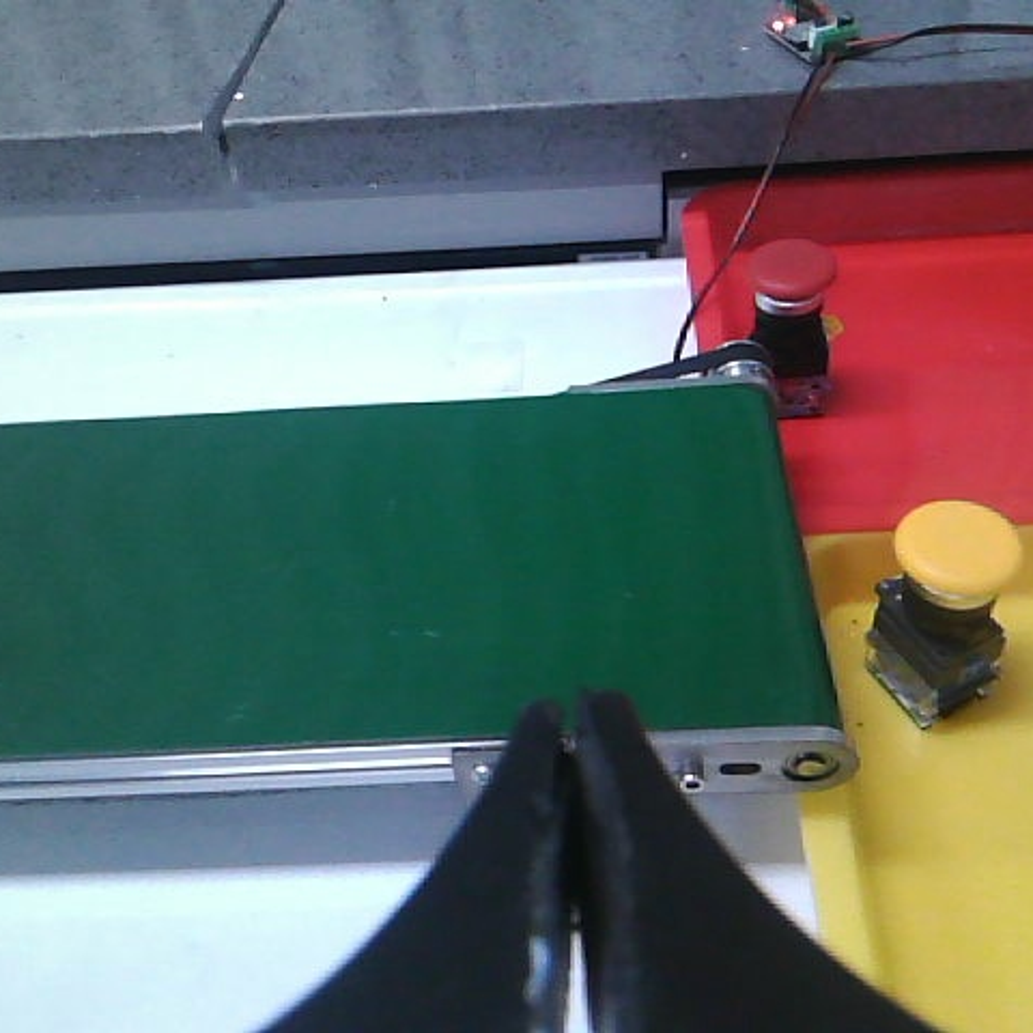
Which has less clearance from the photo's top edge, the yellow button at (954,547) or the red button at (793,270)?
the red button
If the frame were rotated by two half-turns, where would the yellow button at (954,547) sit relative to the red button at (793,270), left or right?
right
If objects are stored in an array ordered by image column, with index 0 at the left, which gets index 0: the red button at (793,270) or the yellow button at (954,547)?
the red button
